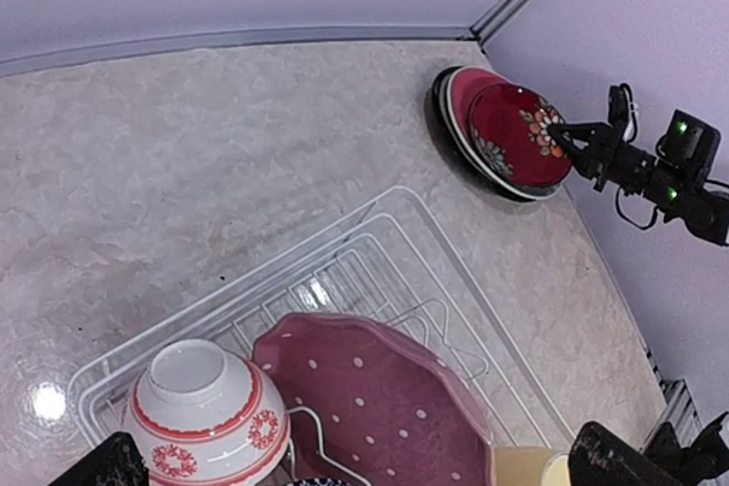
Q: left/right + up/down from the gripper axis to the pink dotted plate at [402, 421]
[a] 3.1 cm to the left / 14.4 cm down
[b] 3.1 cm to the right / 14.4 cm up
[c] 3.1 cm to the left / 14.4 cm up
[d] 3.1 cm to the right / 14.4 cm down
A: d
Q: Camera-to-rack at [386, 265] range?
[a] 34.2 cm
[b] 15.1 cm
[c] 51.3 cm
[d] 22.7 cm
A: c
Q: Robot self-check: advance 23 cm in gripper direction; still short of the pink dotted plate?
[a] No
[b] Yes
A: a
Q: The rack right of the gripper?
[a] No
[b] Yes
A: b
